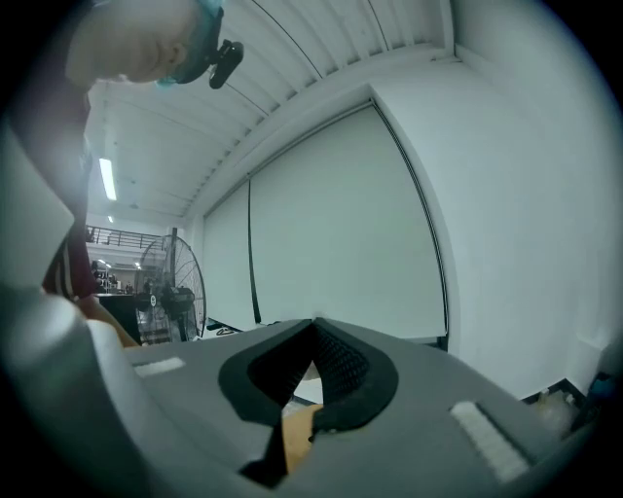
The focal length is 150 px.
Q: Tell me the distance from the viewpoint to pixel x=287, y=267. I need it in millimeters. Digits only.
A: 1325
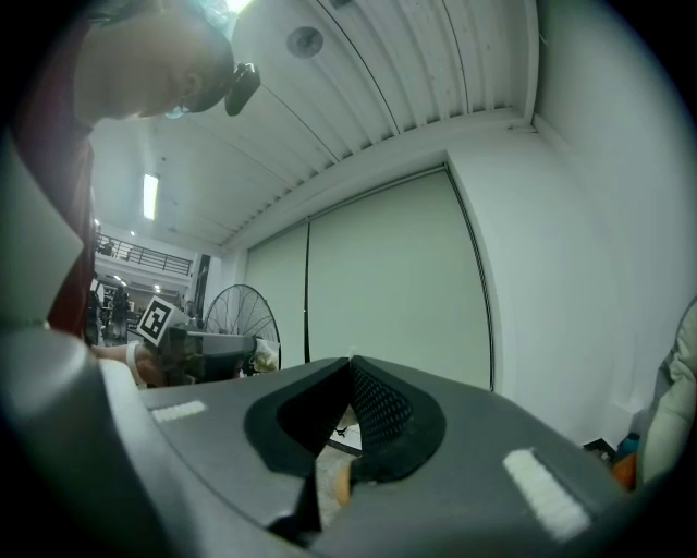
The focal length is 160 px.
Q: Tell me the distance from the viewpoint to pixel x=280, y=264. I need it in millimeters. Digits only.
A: 2297
